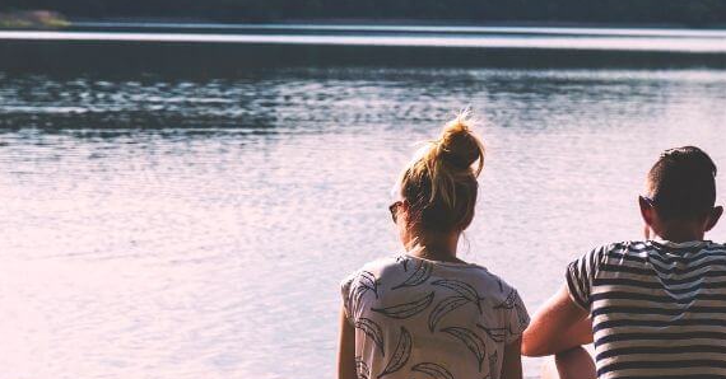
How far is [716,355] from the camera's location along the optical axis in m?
3.67

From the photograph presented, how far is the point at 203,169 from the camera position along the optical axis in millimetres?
24225

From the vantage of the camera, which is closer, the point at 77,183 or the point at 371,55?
the point at 77,183

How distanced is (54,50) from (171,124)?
41.1m

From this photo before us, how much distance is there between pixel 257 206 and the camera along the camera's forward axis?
19.8m

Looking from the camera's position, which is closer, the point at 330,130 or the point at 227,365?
the point at 227,365

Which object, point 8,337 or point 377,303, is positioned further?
point 8,337

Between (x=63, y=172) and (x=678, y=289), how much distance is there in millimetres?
20207

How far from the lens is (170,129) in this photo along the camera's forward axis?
31834 mm

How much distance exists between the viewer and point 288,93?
4418 centimetres

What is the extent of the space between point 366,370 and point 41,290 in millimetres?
9754

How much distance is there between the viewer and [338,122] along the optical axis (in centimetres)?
3423

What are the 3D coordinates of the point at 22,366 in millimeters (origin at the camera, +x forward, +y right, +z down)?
(10765, -2100, 1101)

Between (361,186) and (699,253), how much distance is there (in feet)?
61.0

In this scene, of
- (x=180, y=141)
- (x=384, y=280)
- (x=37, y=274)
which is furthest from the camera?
(x=180, y=141)

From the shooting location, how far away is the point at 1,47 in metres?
76.5

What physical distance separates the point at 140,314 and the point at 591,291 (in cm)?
892

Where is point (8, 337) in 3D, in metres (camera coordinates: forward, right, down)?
(11.62, -2.36, 0.99)

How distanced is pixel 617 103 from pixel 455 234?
3737 cm

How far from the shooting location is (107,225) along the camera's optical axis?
17695 mm

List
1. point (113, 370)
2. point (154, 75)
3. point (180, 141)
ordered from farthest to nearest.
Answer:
point (154, 75), point (180, 141), point (113, 370)

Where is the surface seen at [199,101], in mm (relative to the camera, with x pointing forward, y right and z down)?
(40686, -3839, -2086)

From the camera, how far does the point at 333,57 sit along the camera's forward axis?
71.4m
